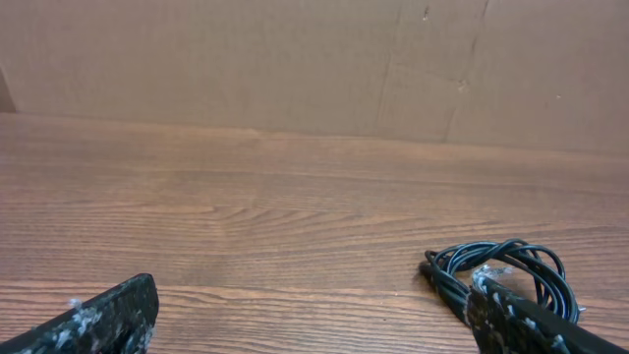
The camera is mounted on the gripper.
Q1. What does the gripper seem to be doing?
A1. It seems to be reaching for or handling a coiled black cable with its right finger close to it.

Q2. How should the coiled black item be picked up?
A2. Grip several of its strands together so that the coil doesn't come loose.

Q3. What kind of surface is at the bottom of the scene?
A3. A brown wood-grain surface

Q4. Who's farther from the camera here, the surface at (417, 304) or the surface at (80, 118)? Use a full sentence.
A4. Of the surface at (417, 304) and the surface at (80, 118), the one sitting further away is the surface at (80, 118).

Q5. From the camera's point of view, is the plain cardboard wall at pixel (294, 59) or the surface at (117, 324) farther away? Use a full sentence.
A5. Measured from the camera, the farther of the surface at (117, 324) and the plain cardboard wall at pixel (294, 59) is the plain cardboard wall at pixel (294, 59).

